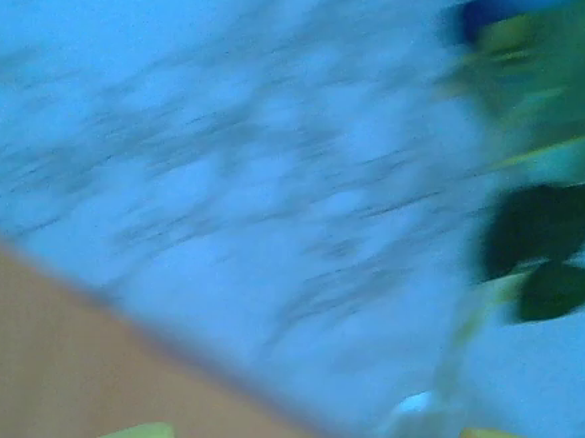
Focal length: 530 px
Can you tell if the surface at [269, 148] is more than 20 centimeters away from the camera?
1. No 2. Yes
2. Yes
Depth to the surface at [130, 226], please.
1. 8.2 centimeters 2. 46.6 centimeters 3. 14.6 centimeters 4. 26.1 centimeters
4. 26.1 centimeters
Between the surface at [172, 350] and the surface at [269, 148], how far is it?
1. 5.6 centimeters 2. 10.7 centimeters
2. 10.7 centimeters
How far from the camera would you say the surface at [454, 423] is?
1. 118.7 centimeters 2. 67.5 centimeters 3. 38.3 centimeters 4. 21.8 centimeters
4. 21.8 centimeters
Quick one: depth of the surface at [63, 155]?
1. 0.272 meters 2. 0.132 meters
1. 0.272 meters
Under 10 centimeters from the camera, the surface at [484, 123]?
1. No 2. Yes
1. No
